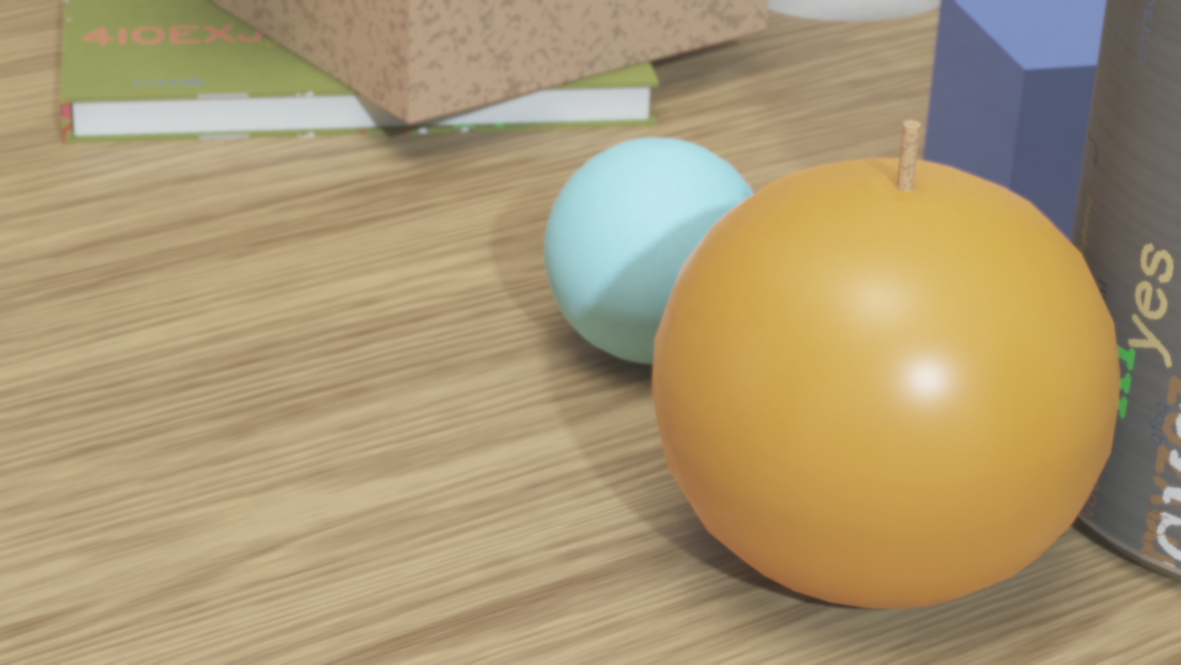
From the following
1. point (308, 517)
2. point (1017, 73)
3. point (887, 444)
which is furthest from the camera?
point (1017, 73)

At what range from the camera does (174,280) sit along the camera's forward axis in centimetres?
48.0

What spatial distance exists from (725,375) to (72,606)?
10.5 centimetres

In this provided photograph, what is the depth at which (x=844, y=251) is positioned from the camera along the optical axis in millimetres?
364

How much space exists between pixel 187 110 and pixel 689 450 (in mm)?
197

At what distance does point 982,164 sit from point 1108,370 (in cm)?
13.1

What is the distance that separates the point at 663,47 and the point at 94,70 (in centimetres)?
12.1

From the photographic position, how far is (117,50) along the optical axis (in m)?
0.550

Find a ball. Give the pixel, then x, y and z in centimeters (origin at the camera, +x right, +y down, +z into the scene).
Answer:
(633, 237), at (0.7, -1.6, 43.5)

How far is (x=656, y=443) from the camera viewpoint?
435 millimetres

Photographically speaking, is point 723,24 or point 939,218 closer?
point 939,218

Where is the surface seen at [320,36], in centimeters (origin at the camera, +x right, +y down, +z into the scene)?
(-5.7, -6.2, 53.9)

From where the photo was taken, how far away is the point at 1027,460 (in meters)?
0.362

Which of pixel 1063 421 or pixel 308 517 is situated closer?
pixel 1063 421

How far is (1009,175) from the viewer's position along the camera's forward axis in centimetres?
48.8

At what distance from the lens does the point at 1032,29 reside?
19.45 inches

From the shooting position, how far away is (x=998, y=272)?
0.364 meters

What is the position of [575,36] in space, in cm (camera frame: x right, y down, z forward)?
(-0.3, -6.2, 53.9)
